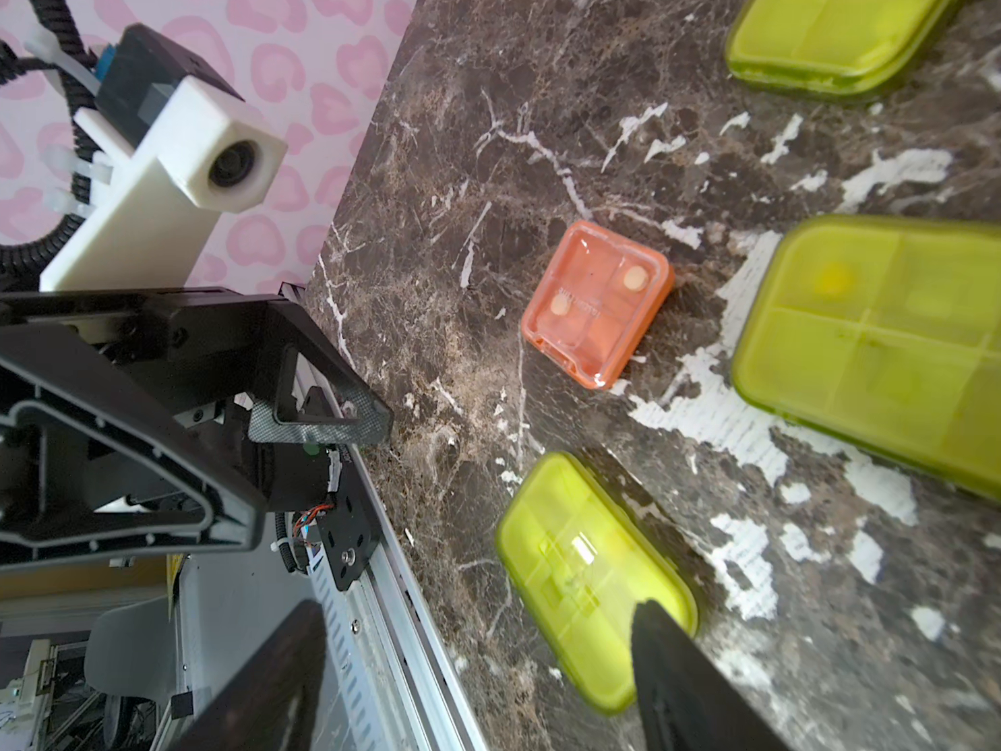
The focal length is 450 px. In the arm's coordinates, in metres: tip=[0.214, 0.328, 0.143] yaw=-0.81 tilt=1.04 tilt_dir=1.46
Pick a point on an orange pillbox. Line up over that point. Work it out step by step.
Orange pillbox: at (606, 282)
Where the gripper would land: (726, 562)
Offset right in the image ≈ -0.035 m
Offset up in the image ≈ 0.122 m
Image right, in the arm's axes = (cos(yaw), sin(yaw)) = (cos(-0.81), sin(-0.81)) = (0.689, -0.724)
Image up, in the arm's axes = (-sin(yaw), cos(yaw)) = (0.724, 0.689)
Move = offset right × image right + offset up × image up = -0.035 × (0.689, -0.724) + 0.122 × (0.724, 0.689) = (0.064, 0.109) m
Goal = tip + move = (0.214, 0.328) + (0.064, 0.109) = (0.278, 0.437) m
Length of the move = √(0.064² + 0.109²) = 0.126 m
Lined up before moving (within 0.02 m)? 0.126 ≥ 0.02, so no
